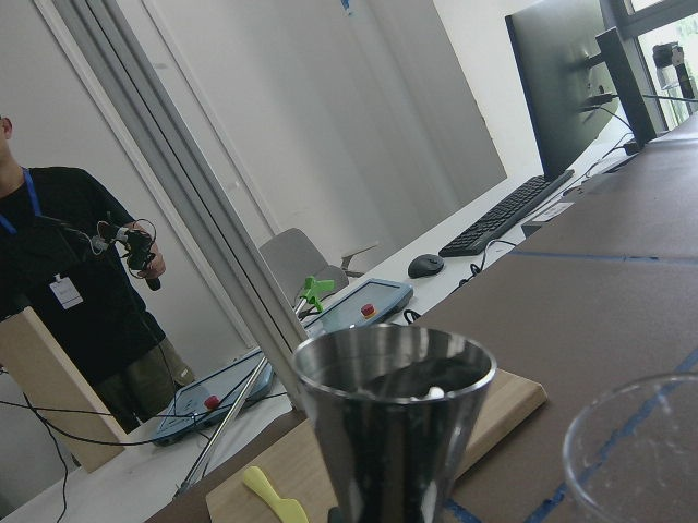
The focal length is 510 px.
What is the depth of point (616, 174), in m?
0.93
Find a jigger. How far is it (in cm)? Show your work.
Position in the image: (400, 452)
Edge pixels: (311, 423), (473, 423)
Span in the image = 473 - 311 = 162 px
Physical span ≈ 5.9 cm
Depth = focal length * physical span / span in the image = 510 * 5.9 / 162 = 18.6 cm
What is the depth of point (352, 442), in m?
0.18
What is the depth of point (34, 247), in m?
1.09
